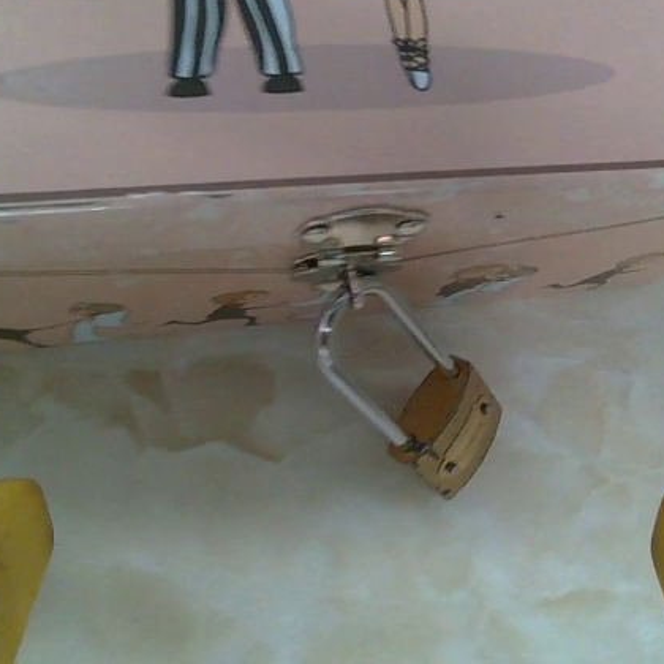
Distance from the jaw tips to the padlock at (452, 424) along the approach axis in inches? Return JSON.
Answer: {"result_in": 2.1}
What direction, left or right, puts the gripper in line with the pink tin at (595, 16)? Return JSON.
Answer: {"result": "right"}
Give me the depth of the hasp at (358, 234). (in inches) Return JSON.
Answer: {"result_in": 4.3}
Compute the up-down displacement of the pink tin at (595, 16) from the gripper's pointing axis in the gripper frame. (in inches) Return JSON. Count up as positive.
Answer: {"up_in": 2.6}
Give the depth of the pink tin at (595, 16) relative to the camera. (in inches) Return JSON.
Answer: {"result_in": 4.6}
need to line up on the hasp at (358, 234), how much each way
(in inches) Return JSON. Positive means right and up.
Answer: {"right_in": 0.0, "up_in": 1.3}
To grab the padlock at (452, 424), do I steer left or right? Return JSON.
Answer: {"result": "right"}
